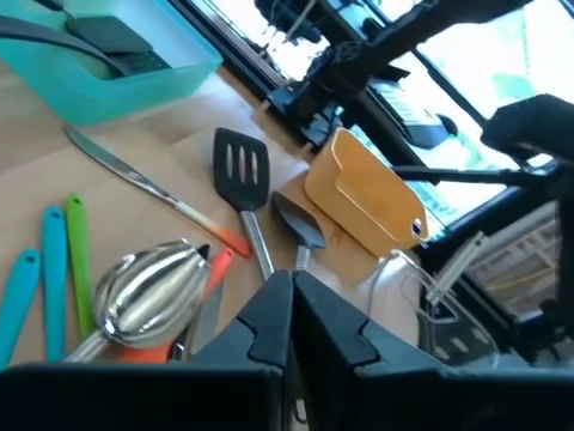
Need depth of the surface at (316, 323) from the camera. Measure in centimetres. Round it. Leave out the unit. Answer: 8
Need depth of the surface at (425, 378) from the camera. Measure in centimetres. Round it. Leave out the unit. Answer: 4
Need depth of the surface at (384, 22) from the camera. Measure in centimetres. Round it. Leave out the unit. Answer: 110
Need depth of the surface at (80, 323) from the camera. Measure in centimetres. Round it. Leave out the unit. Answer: 26
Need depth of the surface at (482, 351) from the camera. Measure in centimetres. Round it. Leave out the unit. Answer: 71
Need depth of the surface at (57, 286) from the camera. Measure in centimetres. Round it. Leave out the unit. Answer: 26
